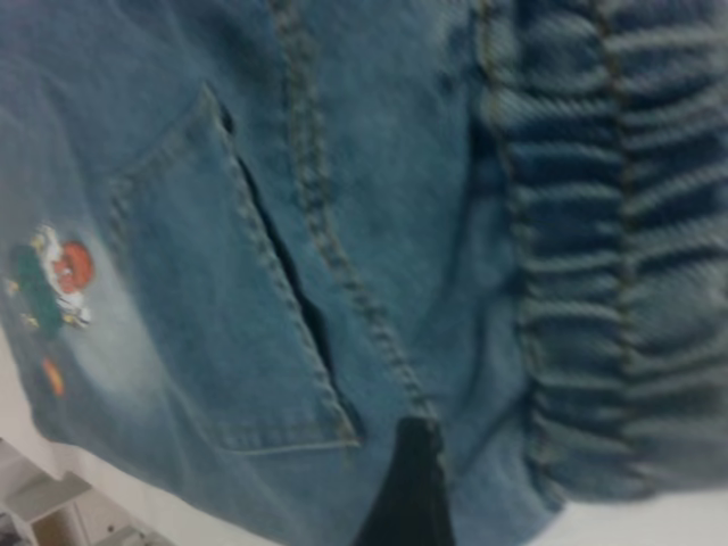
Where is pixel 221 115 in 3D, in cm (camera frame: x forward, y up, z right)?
(22.5, 5.3, -4.4)

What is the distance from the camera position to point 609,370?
0.459 ft

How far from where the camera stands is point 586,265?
138 mm

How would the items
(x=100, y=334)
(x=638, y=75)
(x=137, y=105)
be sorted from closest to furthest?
(x=638, y=75)
(x=137, y=105)
(x=100, y=334)

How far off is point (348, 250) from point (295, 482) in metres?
0.119

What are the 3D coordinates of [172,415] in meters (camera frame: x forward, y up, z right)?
(0.346, -0.068, -0.093)

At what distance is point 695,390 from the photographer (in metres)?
0.131

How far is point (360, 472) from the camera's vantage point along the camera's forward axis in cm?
23.6

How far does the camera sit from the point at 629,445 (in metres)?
0.141

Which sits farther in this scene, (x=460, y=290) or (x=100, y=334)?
(x=100, y=334)

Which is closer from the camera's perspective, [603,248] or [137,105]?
[603,248]

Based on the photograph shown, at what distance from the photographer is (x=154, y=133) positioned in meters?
0.268

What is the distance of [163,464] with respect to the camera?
1.245 ft

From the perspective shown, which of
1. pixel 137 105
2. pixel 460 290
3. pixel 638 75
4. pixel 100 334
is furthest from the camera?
pixel 100 334

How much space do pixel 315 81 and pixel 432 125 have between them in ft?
0.140

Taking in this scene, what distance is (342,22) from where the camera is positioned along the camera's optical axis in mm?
170

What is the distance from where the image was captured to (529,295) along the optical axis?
0.151 meters

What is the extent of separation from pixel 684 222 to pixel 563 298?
2.9cm

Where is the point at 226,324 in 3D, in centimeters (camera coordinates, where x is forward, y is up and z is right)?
(27.1, -1.8, -5.1)

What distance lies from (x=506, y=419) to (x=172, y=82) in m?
0.164

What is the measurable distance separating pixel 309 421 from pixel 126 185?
13.3 centimetres

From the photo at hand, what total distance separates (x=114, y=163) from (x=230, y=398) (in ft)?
0.373
